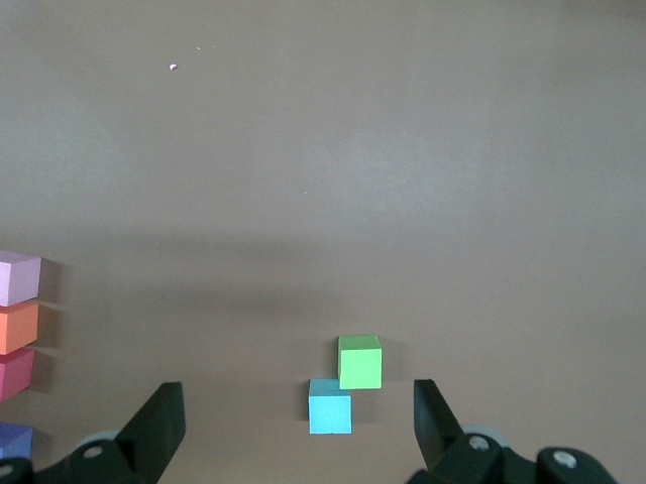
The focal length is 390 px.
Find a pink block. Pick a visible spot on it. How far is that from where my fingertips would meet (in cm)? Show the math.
Where the fingertips would meet: pixel (299, 385), depth ≈ 16.4 cm
Pink block: pixel (16, 365), depth ≈ 58.1 cm
Forward = object depth - fingertip depth = 58.1 - 16.4 = 41.7 cm
Right of the fingertips ≈ -45.3 cm
Down from the fingertips ≈ 12.4 cm
Straight-line distance = √(forward² + right² + down²) = √(41.7² + (-45.3)² + 12.4²) = 62.8 cm
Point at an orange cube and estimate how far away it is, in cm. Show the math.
Location: (18, 318)
Opposite edges: (19, 304), (19, 348)
Apparent size = 348 - 304 = 44 px
Real size ≈ 6.6 cm
Depth = focal length · real size / apparent size = 390 · 6.6 / 44 = 58.5 cm
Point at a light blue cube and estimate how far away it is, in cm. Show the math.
Location: (330, 402)
Opposite edges: (309, 406), (350, 406)
Apparent size = 350 - 309 = 41 px
Real size ≈ 6.0 cm
Depth = focal length · real size / apparent size = 390 · 6.0 / 41 = 57.1 cm
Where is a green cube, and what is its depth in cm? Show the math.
Location: (359, 352)
Opposite edges: (359, 336), (359, 388)
Apparent size = 388 - 336 = 52 px
Real size ≈ 7.6 cm
Depth = focal length · real size / apparent size = 390 · 7.6 / 52 = 57.0 cm
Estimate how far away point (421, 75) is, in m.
0.573
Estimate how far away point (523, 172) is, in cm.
58.7
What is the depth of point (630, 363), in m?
0.618
